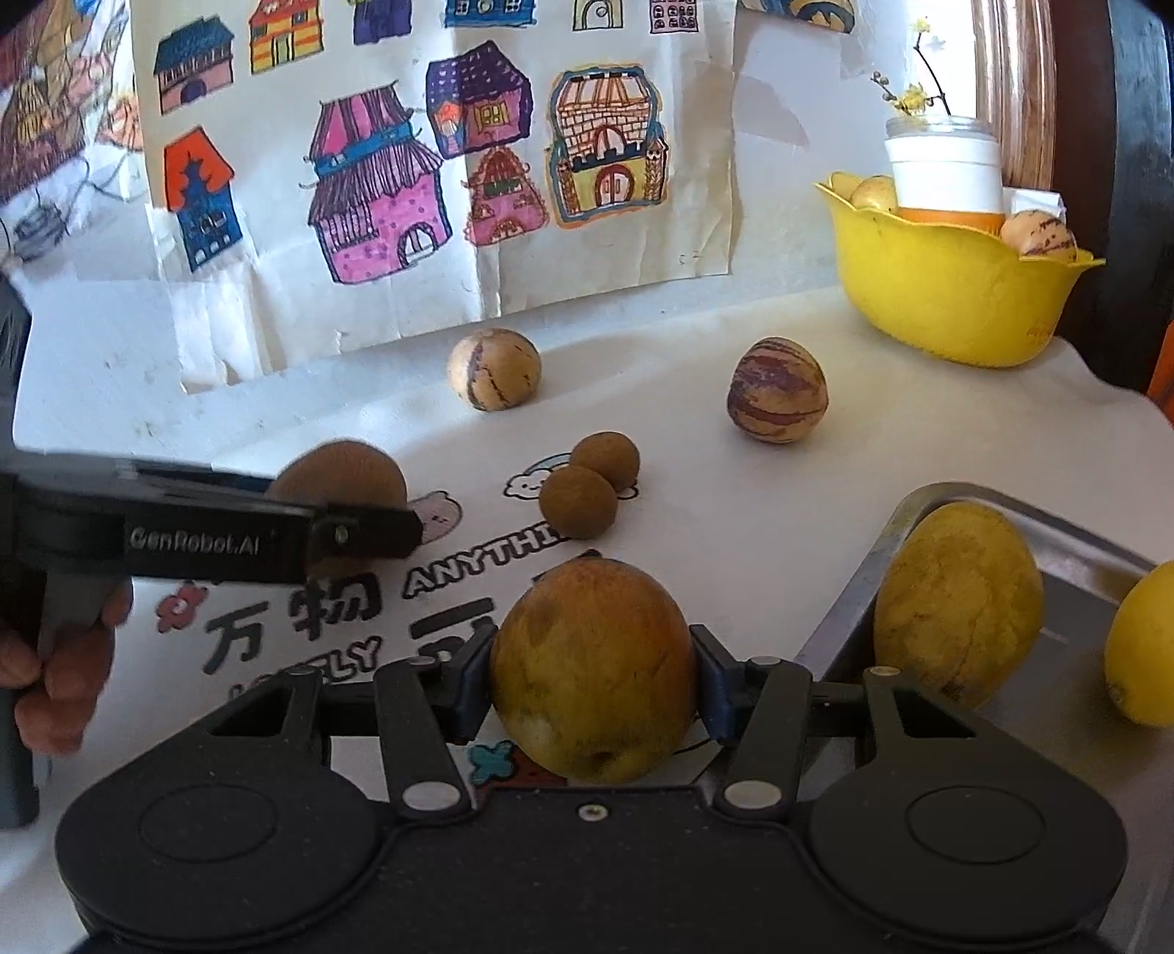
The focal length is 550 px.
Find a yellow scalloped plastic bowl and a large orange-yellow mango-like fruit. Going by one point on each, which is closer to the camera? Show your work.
Yellow scalloped plastic bowl: pixel (947, 294), depth ~ 25.3 cm
Large orange-yellow mango-like fruit: pixel (593, 661), depth ~ 10.0 cm
Depths: 10.0 < 25.3
Answer: large orange-yellow mango-like fruit
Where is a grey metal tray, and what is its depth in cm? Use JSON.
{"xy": [866, 588], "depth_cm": 16.3}
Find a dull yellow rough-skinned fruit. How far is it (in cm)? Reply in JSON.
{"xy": [958, 602], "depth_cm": 11.3}
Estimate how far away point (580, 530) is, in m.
0.204
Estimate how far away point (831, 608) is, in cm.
16.0
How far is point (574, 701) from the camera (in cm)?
9.9
